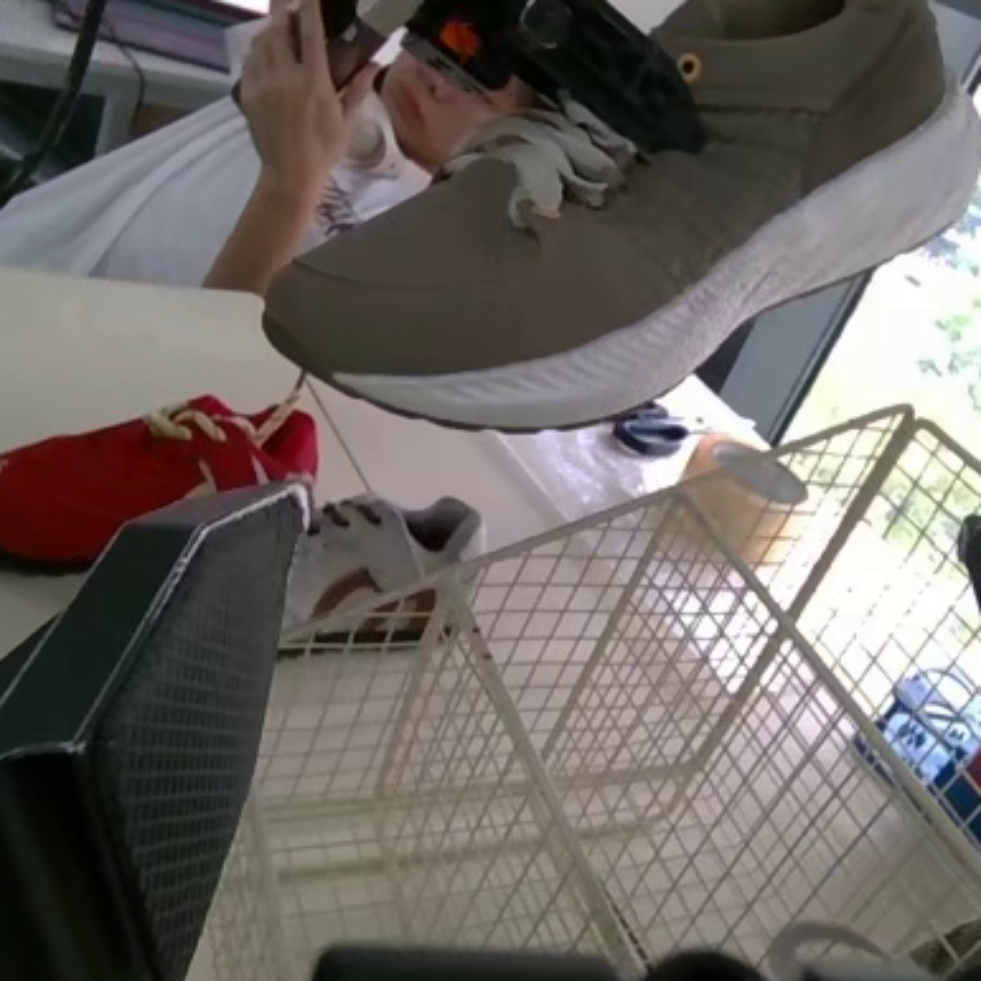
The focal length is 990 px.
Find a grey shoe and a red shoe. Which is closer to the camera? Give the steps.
Grey shoe: pixel (626, 293), depth ~ 27.3 cm
Red shoe: pixel (44, 504), depth ~ 42.1 cm
Compare the depths: 27.3 < 42.1
Closer: grey shoe
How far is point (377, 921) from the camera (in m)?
0.355
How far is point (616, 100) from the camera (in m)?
0.274
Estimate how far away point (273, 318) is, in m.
0.274
